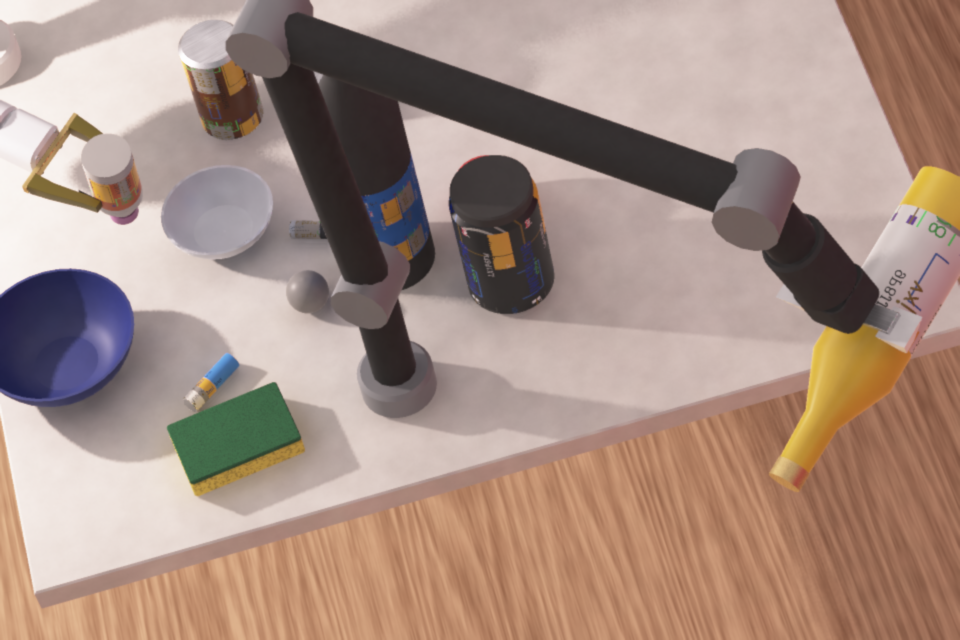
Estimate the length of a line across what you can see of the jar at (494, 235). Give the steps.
Real size ≈ 8.5 cm
Edge pixels: (457, 243), (544, 225)
Size in pixels = √((544 − 457)² + (243 − 225)²) = 89 px
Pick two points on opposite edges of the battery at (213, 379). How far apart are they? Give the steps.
Real size ≈ 6.9 cm
Edge pixels: (188, 407), (234, 357)
Size in pixels = √((234 − 188)² + (407 − 357)²) = 68 px
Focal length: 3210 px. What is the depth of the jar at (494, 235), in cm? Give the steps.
Distance from the camera = focal length × real size ÷ size in pixels = 3210 × 8.5 ÷ 89 = 306.6 cm
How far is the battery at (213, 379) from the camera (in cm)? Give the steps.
Distance from the camera = focal length × real size ÷ size in pixels = 3210 × 6.9 ÷ 68 = 325.7 cm
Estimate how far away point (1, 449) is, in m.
4.261
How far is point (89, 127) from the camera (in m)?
3.189
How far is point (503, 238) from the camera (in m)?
3.041
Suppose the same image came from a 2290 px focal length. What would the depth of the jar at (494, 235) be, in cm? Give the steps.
Distance from the camera = focal length × real size ÷ size in pixels = 2290 × 8.5 ÷ 89 = 218.7 cm
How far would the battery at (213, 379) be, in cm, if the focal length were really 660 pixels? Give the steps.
Distance from the camera = focal length × real size ÷ size in pixels = 660 × 6.9 ÷ 68 = 67.0 cm
